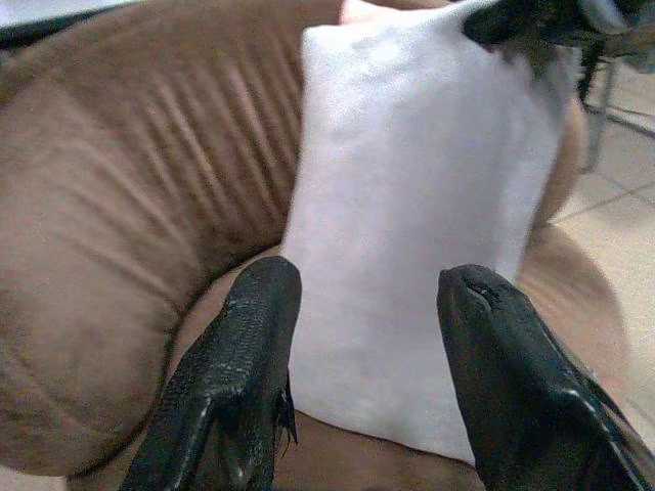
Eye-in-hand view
(1) What depth would a depth sensor at the camera report for the pillow at (420, 224) (inches)?
Solution: 14.7
(2) How far off is pixel (451, 69) from whoever took this picture (inches)?
Solution: 13.4
(3) Along the viewing direction, how far away is pixel (96, 50) (inches)?
Solution: 20.5
(4) Estimate how far from the lens pixel (110, 354) is. Answer in inches.
Solution: 17.2
(5) From where the camera stands, is pixel (333, 458) or pixel (186, 288) closer?
Solution: pixel (333, 458)
